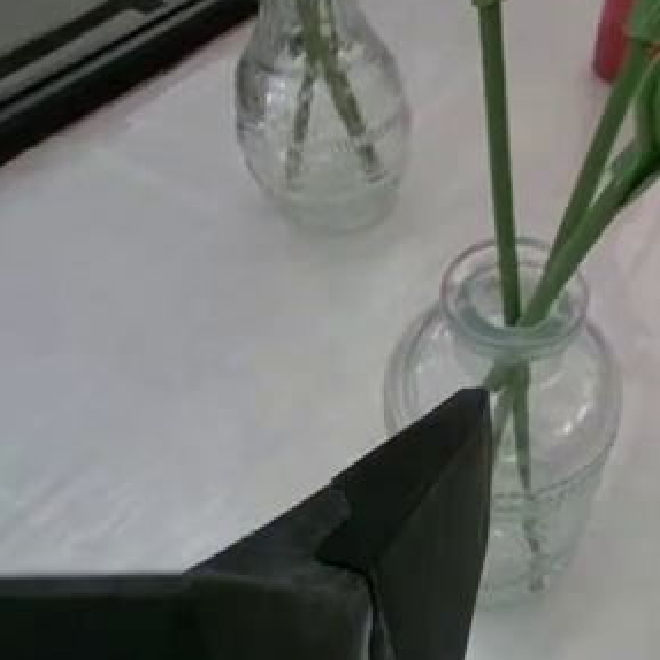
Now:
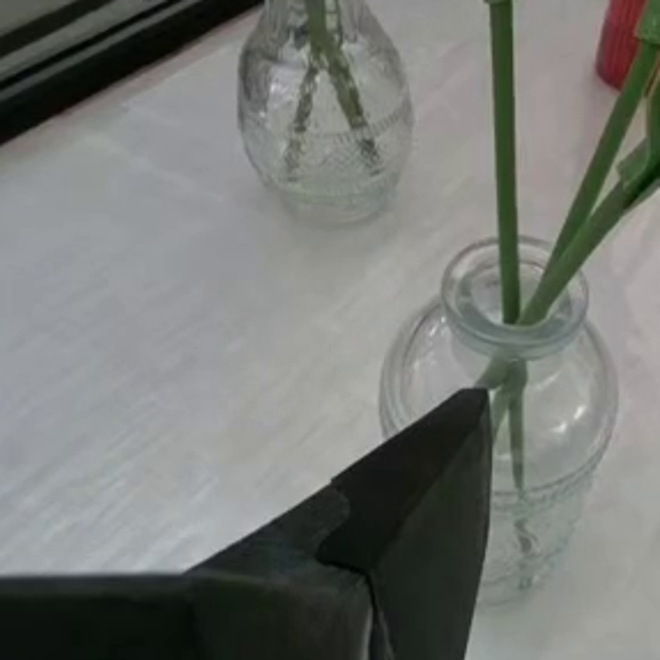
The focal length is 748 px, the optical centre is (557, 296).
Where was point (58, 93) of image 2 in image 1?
[60, 110]
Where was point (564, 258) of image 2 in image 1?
[561, 258]
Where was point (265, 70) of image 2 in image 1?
[262, 80]
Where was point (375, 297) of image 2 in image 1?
[380, 303]
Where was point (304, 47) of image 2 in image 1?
[300, 55]
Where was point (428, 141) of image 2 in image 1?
[428, 145]
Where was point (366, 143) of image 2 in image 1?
[365, 150]
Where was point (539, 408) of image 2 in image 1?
[543, 408]
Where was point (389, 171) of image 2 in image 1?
[389, 176]
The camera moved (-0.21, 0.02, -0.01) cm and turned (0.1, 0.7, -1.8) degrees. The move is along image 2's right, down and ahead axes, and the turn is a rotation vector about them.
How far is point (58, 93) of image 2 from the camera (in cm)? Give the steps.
In image 1: (60, 110)
Lens distortion: too large to triangulate
Depth by eye ≈ 36.5 cm
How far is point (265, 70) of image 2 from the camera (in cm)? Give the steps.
In image 1: (262, 80)
Lens distortion: small
Without the rotation = (262, 80) rotated by (-0.1, -0.7, 1.8) degrees = (259, 71)
Disparity in x = 259 - 265 = -6 px, too small to triangulate
Depth by eye ≈ 29.5 cm
